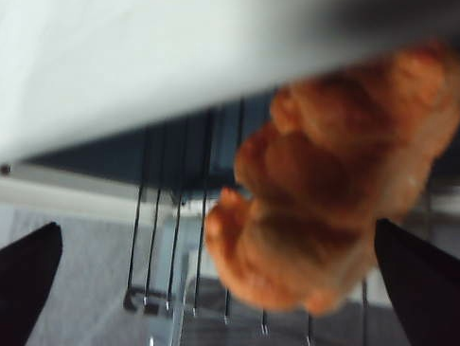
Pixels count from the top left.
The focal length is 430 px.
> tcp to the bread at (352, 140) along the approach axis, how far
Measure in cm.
1.0 cm
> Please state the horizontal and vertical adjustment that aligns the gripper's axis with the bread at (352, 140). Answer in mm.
Right by 38 mm and up by 25 mm
